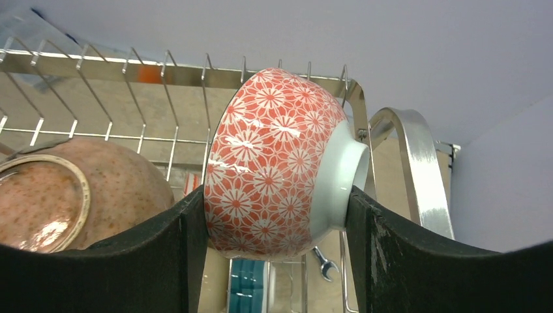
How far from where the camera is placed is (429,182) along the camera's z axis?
169 millimetres

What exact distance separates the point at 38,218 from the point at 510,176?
667 mm

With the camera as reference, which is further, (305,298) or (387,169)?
(387,169)

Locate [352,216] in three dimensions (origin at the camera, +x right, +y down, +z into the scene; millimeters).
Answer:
(31, 24, 124)

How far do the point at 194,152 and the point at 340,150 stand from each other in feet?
1.699

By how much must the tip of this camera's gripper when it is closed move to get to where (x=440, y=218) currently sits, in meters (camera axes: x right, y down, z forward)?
(0.092, 0.017, 0.011)

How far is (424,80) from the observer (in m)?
0.545

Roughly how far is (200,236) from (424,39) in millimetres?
505

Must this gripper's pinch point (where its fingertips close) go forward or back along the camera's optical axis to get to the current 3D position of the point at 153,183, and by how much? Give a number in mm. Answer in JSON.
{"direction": "forward", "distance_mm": 50}

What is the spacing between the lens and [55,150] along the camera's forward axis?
174 millimetres

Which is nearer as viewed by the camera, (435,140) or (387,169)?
(387,169)

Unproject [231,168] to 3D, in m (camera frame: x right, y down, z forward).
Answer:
(-0.021, 0.003, 0.119)

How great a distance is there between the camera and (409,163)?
173 mm

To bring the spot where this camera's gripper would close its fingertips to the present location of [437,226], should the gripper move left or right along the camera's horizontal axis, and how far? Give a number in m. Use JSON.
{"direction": "right", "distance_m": 0.090}

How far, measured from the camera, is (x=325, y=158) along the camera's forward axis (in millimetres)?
128

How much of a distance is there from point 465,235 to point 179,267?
65.3 cm

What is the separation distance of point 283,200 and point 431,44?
48.1 centimetres

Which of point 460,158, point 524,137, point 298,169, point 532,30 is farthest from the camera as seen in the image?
point 460,158

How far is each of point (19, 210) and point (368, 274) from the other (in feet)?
0.604

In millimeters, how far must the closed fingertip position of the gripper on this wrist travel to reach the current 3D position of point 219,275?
296

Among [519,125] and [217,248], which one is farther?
[519,125]

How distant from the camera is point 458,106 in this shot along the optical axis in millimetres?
579

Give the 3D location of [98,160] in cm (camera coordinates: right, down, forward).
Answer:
(-11.6, 0.0, 17.8)

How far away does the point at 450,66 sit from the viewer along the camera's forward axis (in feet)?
1.643

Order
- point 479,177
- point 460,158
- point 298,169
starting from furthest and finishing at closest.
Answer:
1. point 460,158
2. point 479,177
3. point 298,169

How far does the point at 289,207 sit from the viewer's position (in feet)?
0.406

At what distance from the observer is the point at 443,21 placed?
435mm
